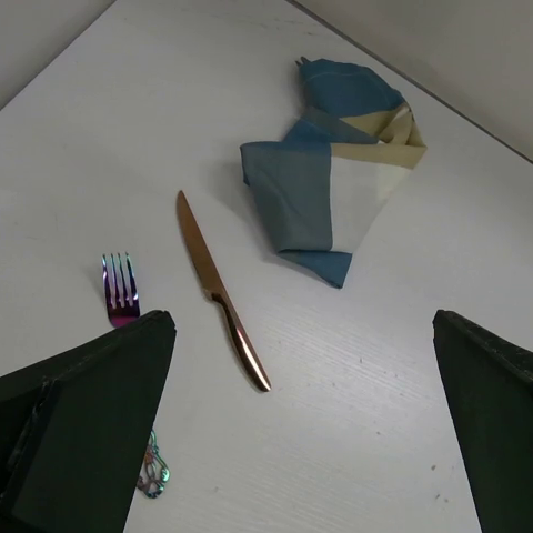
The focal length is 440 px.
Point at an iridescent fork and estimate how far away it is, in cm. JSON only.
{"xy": [120, 291], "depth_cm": 38.0}
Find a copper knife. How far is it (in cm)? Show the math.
Location: (222, 294)
Endpoints: (175, 201), (261, 391)
Size in the image = sqrt((261 - 175)**2 + (391 - 201)**2) = 209 px
Physical size ~ 20.3 cm
Depth = focal length * physical size / size in the image = 440 * 20.3 / 209 = 42.7 cm
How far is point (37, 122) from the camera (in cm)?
40.6
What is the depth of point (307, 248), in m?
0.44
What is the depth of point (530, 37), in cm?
55.2
